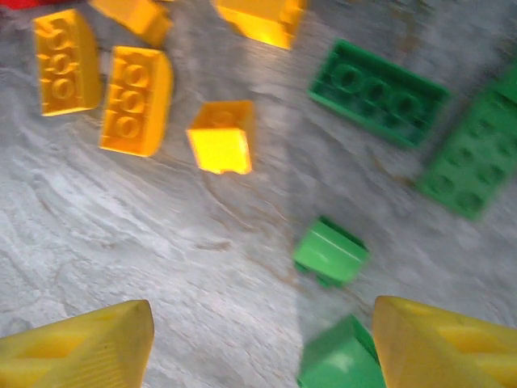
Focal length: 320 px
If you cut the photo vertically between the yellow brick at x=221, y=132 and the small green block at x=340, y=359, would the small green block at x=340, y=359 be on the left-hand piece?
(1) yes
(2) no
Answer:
2
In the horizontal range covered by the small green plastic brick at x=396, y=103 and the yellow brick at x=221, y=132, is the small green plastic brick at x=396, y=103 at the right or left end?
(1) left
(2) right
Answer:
2
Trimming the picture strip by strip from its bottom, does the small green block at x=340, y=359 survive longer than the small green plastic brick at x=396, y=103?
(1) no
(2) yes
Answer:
1
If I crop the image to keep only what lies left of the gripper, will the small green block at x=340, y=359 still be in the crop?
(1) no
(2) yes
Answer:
1
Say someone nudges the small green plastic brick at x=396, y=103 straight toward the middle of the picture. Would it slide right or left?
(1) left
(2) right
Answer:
1
